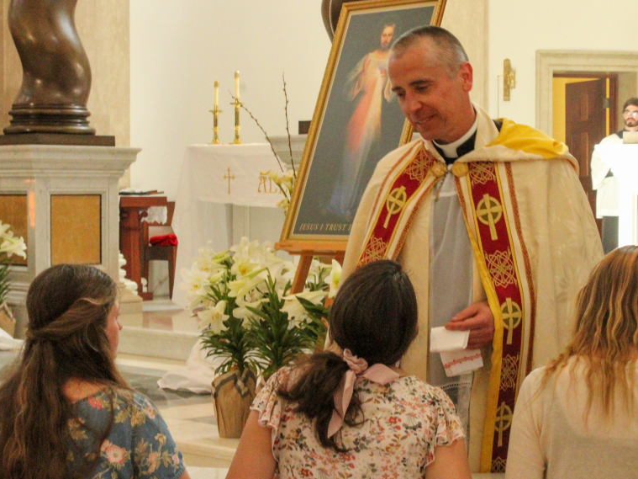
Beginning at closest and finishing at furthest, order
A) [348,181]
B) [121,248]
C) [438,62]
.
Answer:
[438,62], [348,181], [121,248]

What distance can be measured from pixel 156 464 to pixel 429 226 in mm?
1176

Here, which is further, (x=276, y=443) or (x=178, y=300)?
(x=178, y=300)

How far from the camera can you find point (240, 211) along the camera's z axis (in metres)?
8.22

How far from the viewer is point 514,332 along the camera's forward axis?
9.20 ft

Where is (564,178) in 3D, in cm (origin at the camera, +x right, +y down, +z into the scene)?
(66, -17, 286)

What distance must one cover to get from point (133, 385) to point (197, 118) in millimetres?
6623

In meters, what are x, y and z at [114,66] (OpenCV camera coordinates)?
(-1.72, -1.46, 9.05)

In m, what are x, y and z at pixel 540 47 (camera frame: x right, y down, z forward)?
(2.67, -2.31, 12.80)

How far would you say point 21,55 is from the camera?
729 cm

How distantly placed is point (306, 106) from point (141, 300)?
4.67 metres

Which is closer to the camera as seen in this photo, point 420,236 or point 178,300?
point 420,236

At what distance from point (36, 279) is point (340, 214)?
2096mm

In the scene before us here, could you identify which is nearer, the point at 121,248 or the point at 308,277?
the point at 308,277

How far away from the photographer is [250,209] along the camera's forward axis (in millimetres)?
8243

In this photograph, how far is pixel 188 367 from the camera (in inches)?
216

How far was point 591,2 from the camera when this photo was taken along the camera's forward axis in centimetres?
1289

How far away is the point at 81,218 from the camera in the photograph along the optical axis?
7.38m

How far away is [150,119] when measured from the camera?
1147 cm

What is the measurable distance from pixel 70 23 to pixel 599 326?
5.99 m

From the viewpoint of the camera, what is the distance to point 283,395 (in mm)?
2040

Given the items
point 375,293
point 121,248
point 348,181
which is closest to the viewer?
point 375,293

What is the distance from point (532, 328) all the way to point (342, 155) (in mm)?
1543
